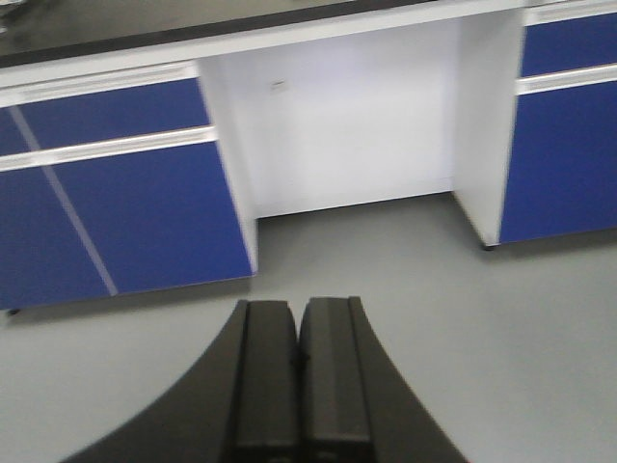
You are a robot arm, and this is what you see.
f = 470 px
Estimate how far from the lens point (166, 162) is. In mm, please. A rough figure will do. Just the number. 1073
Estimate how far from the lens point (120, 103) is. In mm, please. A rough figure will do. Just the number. 982
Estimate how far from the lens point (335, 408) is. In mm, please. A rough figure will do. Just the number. 79
